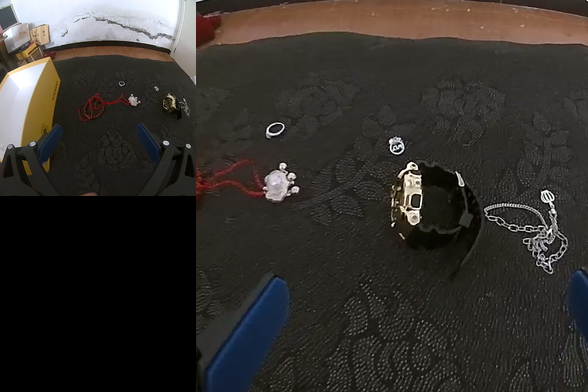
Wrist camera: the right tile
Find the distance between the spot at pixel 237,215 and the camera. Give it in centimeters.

28.0 centimeters

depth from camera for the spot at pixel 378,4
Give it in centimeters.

136.0 centimeters

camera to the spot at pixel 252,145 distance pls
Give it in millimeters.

324 millimeters

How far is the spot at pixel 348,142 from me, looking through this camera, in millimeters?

319 millimeters

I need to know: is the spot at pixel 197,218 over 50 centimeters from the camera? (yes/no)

no

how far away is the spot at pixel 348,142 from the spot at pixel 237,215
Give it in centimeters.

12.4 centimeters

